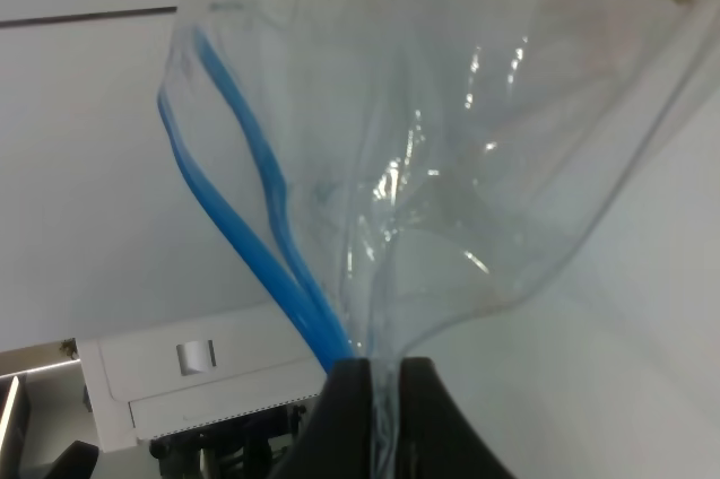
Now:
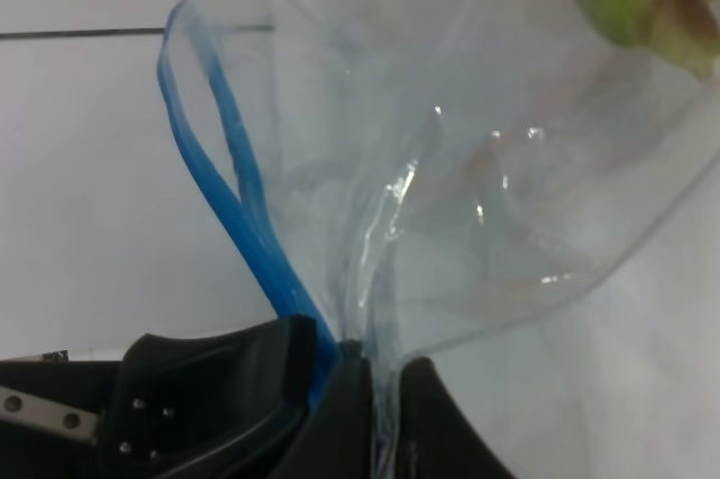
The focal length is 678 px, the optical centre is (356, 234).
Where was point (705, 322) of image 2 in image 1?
[674, 295]
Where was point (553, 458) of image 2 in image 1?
[535, 436]
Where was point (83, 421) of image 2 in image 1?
on the gripper
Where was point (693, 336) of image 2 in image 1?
[662, 310]
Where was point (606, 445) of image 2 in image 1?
[584, 423]
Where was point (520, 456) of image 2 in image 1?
[504, 435]
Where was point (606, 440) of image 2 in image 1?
[584, 417]
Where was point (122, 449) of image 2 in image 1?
on the gripper
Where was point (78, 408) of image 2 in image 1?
on the gripper
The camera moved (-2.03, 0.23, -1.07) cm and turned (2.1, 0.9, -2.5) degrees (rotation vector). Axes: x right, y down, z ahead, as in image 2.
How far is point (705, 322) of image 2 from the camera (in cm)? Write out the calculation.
Match in image 1: (674, 295)
Lens distortion: small
Corrected for the turn = (674, 295) rotated by (-2.1, -0.9, 2.5) degrees = (659, 333)
Disparity in x = 659 - 705 = -46 px
Pixels from centre = 659 - 356 = 303 px
Depth = (focal length · move right - pixels from centre · move ahead) / disparity = (678 · (-2.03) - 303 · (-1.07)) / (-46) = (-1376.34 - (-324.21)) / (-46) = -1052.13 / (-46) = 22.9 cm
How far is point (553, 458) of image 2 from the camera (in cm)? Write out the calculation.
Match in image 1: (535, 436)
Lens distortion: small
Corrected for the turn = (535, 436) rotated by (-2.1, -0.9, 2.5) degrees = (516, 470)
Disparity in x = 516 - 553 = -37 px
Pixels from centre = 516 - 356 = 160 px
Depth = (focal length · move right - pixels from centre · move ahead) / disparity = (678 · (-2.03) - 160 · (-1.07)) / (-37) = (-1376.34 - (-171.2)) / (-37) = -1205.14 / (-37) = 32.6 cm
